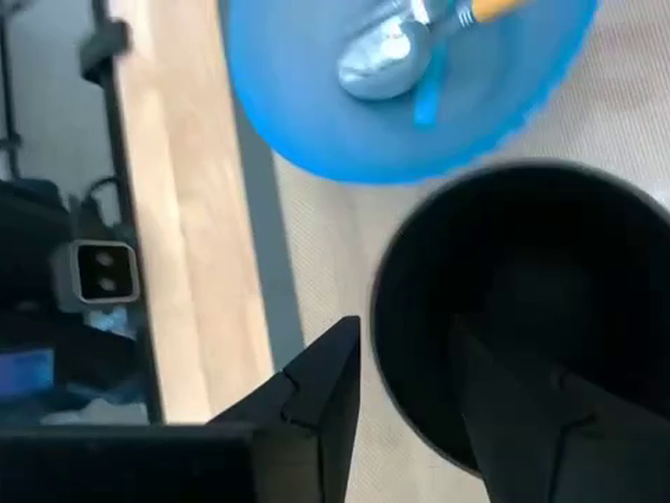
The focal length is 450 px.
the surface at (426, 464) or the surface at (119, 368) nearer camera = The surface at (426, 464).
the surface at (337, 280) camera range = 0.271 m.
spatial distance the spoon located at (387, 63) to the surface at (32, 88) = 2.279 m.
